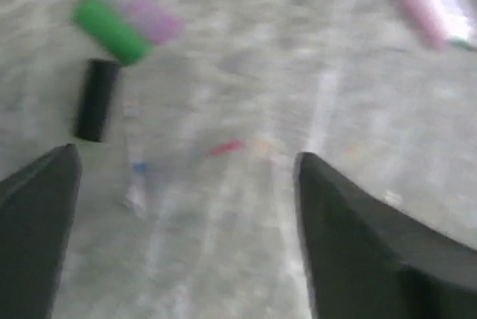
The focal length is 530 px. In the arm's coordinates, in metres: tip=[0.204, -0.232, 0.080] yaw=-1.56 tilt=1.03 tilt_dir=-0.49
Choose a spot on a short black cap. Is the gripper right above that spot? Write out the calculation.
Short black cap: pixel (96, 99)
Going straight down, the gripper lands at: (90, 141)
Error right in the picture: about 0.002 m
Error up in the picture: about 0.015 m
Picture right, in the arm's axes = (cos(yaw), sin(yaw)) = (cos(-1.56), sin(-1.56)) = (0.011, -1.000)
Picture up, in the arm's axes = (-sin(yaw), cos(yaw)) = (1.000, 0.011)
Move = error right * picture right + error up * picture up = 0.002 * (0.011, -1.000) + 0.015 * (1.000, 0.011) = (0.015, -0.002) m
New position = tip + move = (0.204, -0.232) + (0.015, -0.002) = (0.219, -0.234) m
Distance to move = sqrt(0.015^2 + (-0.002)^2) = 0.015 m
Lined up (within 0.02 m)? 0.015 < 0.02, so yes
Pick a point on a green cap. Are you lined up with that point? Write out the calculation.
Green cap: pixel (107, 27)
Going straight down, the gripper lands at: (90, 141)
Error right in the picture: about 0.005 m
Error up in the picture: about 0.042 m
Picture right, in the arm's axes = (cos(yaw), sin(yaw)) = (cos(-1.56), sin(-1.56)) = (0.011, -1.000)
Picture up, in the arm's axes = (-sin(yaw), cos(yaw)) = (1.000, 0.011)
Move = error right * picture right + error up * picture up = 0.005 * (0.011, -1.000) + 0.042 * (1.000, 0.011) = (0.042, -0.005) m
New position = tip + move = (0.204, -0.232) + (0.042, -0.005) = (0.246, -0.237) m
Distance to move = sqrt(0.042^2 + (-0.005)^2) = 0.042 m
Lined up (within 0.02 m)? 0.042 >= 0.02, so no
